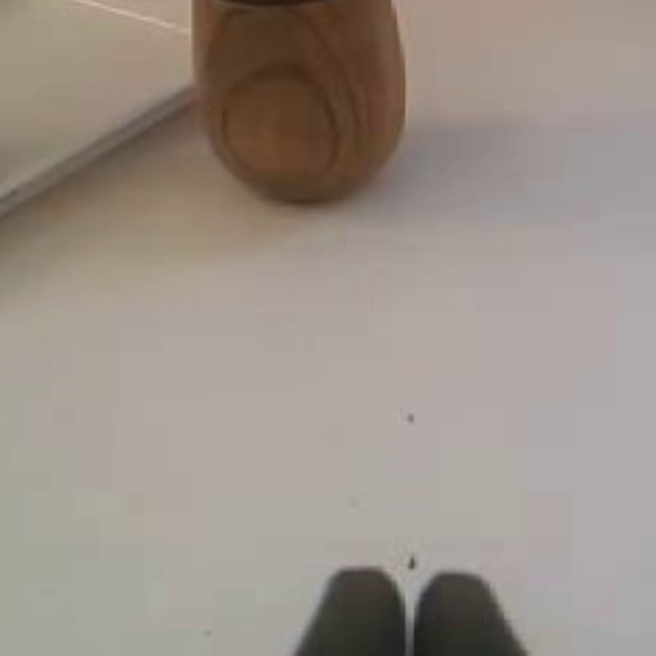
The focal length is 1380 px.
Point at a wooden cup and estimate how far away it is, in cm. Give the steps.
Location: (299, 52)
Edge pixels: (195, 68), (404, 68)
Size in pixels = 404 - 195 = 209 px
Actual size ~ 7.0 cm
Depth = focal length * actual size / size in pixels = 1380 * 7.0 / 209 = 46.2 cm
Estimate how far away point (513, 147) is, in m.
0.51
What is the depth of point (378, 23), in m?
0.45
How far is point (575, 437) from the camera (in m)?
0.37
